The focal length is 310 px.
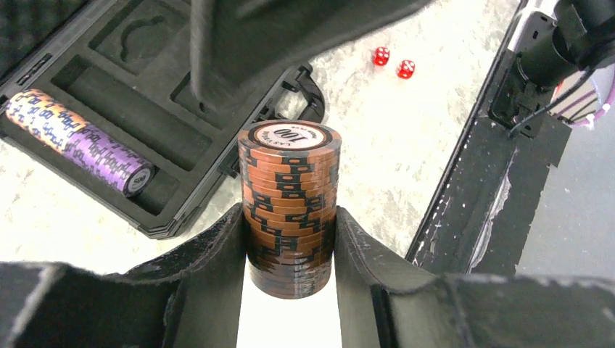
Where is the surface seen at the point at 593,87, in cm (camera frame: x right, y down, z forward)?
(41.4, -12.8, 44.7)

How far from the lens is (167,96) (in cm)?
32.0

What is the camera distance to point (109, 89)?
337 millimetres

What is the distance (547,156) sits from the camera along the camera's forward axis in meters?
0.41

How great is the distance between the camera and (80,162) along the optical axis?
28.6 centimetres

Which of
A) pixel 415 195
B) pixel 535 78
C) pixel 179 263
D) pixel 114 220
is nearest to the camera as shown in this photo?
pixel 179 263

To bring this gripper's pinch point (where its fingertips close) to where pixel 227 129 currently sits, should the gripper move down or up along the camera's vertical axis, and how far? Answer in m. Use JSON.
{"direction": "up", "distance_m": 0.065}

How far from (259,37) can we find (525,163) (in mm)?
432

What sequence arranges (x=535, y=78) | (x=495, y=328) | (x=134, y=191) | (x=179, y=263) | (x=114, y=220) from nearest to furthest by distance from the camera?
(x=495, y=328)
(x=179, y=263)
(x=134, y=191)
(x=114, y=220)
(x=535, y=78)

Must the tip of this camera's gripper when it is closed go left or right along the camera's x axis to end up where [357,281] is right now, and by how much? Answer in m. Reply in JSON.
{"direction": "right", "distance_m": 0.018}

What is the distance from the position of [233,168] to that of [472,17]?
16.30 inches

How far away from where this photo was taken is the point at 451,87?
424mm

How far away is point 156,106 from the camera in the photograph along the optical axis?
33.0 centimetres

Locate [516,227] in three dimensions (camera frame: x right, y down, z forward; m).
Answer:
(0.257, 0.063, 0.381)

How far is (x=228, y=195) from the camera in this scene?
35.6cm

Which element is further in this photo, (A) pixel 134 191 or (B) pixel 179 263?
(A) pixel 134 191

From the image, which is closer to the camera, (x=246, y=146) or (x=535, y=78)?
(x=246, y=146)

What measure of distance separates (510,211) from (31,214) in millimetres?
548

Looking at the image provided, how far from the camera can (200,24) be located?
0.273 feet

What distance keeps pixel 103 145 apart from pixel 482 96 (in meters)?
0.46

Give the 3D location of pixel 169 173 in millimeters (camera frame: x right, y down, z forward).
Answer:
(-133, -2, 302)

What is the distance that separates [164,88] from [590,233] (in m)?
0.54

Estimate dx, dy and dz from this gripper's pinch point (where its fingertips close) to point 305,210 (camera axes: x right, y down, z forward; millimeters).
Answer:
(6, -5, -34)

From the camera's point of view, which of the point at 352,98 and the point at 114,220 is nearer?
the point at 114,220

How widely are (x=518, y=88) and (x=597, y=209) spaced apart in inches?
7.31

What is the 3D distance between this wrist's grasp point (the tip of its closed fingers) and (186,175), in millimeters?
190

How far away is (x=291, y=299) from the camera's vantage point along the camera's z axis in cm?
13.1
